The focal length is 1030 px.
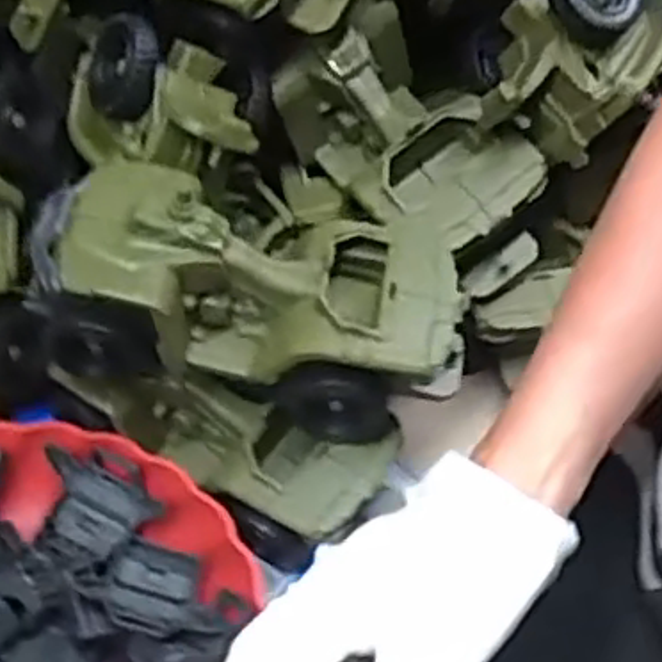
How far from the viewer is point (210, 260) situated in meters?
0.45

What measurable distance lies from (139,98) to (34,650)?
0.872ft

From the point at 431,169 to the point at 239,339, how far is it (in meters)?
0.14

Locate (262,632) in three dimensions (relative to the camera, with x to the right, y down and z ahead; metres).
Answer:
(-0.026, 0.117, 0.388)

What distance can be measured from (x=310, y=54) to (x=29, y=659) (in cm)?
32.9

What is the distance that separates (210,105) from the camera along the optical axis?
1.631ft

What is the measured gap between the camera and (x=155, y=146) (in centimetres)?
48.1

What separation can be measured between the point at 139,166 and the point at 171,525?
173 millimetres

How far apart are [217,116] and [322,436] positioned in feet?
0.50

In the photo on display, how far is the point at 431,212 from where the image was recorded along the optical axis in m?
0.51

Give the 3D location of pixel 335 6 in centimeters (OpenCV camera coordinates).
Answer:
(0.0, -14.7, 51.1)

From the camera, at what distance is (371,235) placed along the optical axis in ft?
1.57

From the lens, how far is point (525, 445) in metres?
0.37

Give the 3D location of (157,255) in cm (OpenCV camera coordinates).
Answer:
(-7.4, -3.1, 44.2)

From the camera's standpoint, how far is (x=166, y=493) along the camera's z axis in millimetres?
501

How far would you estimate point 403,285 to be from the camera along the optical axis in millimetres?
467

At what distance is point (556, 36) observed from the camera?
498 millimetres

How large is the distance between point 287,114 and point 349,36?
0.05m
